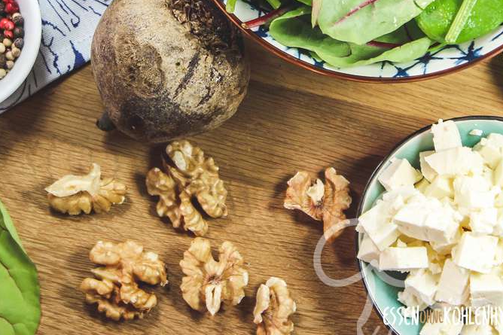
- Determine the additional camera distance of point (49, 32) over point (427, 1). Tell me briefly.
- Point (49, 32) is farther by 8 centimeters.
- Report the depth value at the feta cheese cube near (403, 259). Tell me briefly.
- That's 38 centimeters.
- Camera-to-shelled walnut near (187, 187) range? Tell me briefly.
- It's 41 centimeters away.
